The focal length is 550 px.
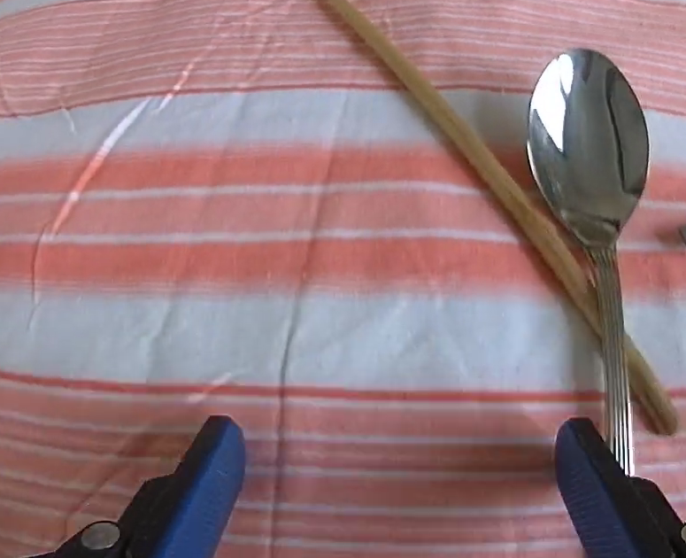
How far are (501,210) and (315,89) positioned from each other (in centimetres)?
7.9

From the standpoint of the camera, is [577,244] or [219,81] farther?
[219,81]

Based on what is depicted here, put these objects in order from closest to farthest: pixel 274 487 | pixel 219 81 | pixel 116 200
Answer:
1. pixel 274 487
2. pixel 116 200
3. pixel 219 81

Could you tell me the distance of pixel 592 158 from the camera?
0.145 meters

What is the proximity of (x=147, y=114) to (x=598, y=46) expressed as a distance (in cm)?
17.9

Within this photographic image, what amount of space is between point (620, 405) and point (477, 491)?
42 millimetres

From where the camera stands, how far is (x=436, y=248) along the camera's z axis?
0.487 ft

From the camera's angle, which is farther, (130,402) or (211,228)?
(211,228)

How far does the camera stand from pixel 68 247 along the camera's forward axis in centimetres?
15.7

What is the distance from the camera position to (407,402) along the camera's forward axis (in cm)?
12.7

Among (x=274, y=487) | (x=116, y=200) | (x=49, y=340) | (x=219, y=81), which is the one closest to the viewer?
(x=274, y=487)

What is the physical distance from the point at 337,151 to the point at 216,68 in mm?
67

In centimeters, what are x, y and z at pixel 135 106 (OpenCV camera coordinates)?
(-7.8, -6.4, 18.7)

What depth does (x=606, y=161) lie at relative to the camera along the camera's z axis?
0.144 m

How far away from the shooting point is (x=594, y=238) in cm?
14.3

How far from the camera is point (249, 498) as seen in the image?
11.8cm

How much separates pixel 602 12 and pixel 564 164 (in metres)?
0.117

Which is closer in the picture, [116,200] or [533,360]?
[533,360]

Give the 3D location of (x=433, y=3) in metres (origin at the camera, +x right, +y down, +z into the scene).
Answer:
(0.036, -0.116, 0.208)

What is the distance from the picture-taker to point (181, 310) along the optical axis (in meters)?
0.144

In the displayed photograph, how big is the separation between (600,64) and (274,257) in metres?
0.116

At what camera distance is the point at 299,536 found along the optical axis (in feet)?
0.369

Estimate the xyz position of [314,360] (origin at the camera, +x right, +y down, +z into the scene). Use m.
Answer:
(-0.007, 0.020, 0.134)
